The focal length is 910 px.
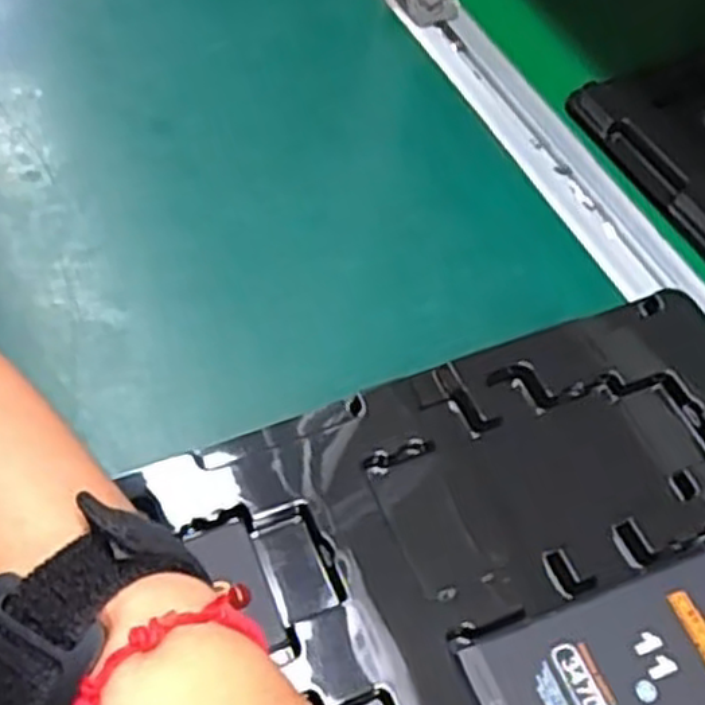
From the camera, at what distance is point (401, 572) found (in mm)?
310

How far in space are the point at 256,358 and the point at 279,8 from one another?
0.771 feet

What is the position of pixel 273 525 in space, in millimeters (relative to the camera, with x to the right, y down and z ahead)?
(-27, 58, 313)

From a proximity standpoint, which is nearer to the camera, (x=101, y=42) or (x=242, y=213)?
(x=242, y=213)

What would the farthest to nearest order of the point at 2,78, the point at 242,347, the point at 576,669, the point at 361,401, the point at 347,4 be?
the point at 347,4 > the point at 2,78 > the point at 242,347 > the point at 361,401 > the point at 576,669

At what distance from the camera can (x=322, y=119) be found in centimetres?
48.3

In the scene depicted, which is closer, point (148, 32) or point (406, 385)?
point (406, 385)

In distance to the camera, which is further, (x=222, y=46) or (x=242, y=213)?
(x=222, y=46)

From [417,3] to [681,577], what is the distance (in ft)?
1.166

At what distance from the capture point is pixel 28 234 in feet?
1.364

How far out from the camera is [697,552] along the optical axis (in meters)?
0.326

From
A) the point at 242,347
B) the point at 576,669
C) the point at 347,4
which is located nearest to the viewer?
the point at 576,669

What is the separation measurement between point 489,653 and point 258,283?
0.642 ft

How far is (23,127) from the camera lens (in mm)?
447

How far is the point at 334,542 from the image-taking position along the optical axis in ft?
1.024

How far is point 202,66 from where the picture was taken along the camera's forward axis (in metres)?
0.490

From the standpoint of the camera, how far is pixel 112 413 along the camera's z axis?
0.373 meters

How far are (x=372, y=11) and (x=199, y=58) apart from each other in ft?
0.371

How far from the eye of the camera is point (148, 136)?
0.459 metres

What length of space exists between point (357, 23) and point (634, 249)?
0.672 feet

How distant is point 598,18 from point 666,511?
43.6 cm

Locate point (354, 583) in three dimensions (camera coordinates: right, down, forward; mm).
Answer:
(0, 74, 306)

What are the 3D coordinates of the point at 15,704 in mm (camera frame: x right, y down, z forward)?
(-74, 76, 200)
